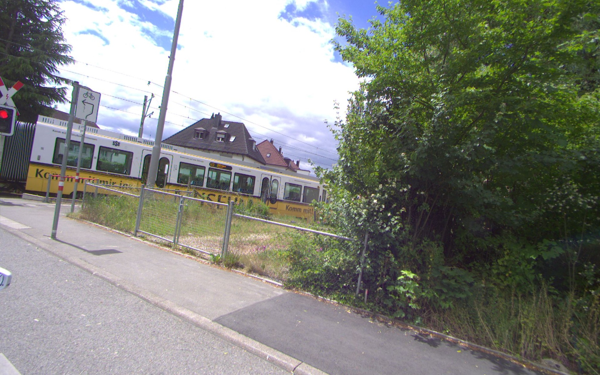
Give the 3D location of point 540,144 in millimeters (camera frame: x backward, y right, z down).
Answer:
(-4314, 3346, -689)

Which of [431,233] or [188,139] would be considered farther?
[188,139]

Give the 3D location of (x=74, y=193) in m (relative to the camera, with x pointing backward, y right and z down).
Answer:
(-15.08, -11.10, -0.12)

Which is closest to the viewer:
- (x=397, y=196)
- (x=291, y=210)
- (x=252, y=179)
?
(x=397, y=196)

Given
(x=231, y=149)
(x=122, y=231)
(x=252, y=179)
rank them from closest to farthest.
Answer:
(x=122, y=231) → (x=252, y=179) → (x=231, y=149)

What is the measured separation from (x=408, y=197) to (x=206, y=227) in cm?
678

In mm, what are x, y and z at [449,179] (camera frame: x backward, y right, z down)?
(-4343, 2087, -225)

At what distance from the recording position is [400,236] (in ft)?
14.5

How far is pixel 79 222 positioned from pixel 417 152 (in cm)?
878

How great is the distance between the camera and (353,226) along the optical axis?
458cm

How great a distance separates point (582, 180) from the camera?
451 centimetres

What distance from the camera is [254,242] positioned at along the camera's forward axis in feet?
27.9

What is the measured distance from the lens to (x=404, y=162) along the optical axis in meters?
4.32

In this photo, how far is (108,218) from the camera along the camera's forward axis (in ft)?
26.9

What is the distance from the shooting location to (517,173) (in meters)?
4.73

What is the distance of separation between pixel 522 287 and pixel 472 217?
1.24 meters

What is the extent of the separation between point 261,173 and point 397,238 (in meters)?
16.8

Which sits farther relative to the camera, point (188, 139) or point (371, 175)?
point (188, 139)

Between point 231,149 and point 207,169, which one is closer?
point 207,169

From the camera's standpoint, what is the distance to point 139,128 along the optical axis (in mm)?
22166

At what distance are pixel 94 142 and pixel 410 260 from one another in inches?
638

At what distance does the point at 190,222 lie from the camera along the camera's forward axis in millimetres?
10279

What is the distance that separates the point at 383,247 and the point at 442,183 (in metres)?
1.27
